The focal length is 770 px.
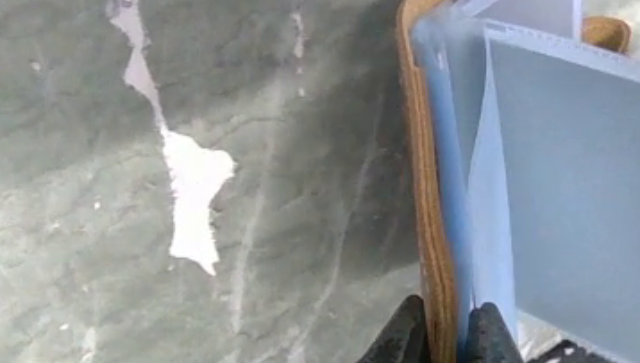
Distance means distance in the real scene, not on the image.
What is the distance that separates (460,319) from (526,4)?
0.10m

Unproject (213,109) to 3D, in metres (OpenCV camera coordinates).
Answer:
(-0.023, -0.016, 0.187)

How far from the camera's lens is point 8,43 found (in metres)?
0.16

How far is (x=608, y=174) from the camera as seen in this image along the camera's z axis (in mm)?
157

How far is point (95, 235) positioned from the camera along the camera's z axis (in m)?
0.19

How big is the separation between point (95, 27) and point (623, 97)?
10.7cm

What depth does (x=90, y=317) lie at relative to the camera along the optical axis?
19.4 cm

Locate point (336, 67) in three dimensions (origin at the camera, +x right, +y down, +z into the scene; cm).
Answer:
(0.5, -2.9, 19.9)

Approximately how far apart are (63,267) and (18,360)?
0.02 m

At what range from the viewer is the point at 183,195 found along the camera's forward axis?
0.632ft

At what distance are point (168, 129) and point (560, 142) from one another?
87mm

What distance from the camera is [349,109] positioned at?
20.5 centimetres

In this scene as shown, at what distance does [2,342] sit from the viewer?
0.612 feet

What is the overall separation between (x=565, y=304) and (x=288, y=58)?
0.299 ft

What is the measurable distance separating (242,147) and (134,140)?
0.083 ft

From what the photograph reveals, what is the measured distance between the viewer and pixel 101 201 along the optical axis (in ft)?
0.60

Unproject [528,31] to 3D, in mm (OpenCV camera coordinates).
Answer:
(44, -32, 160)

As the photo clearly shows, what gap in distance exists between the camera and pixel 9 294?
18.3 cm
